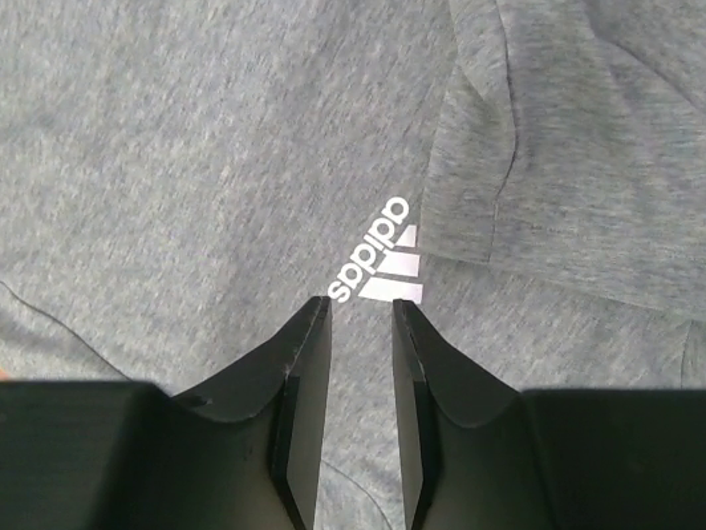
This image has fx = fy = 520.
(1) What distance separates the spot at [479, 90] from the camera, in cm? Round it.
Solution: 19
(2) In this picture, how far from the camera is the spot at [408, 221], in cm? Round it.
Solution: 22
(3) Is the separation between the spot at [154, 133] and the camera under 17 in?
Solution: Yes.
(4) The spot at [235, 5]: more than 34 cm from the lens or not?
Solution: No.
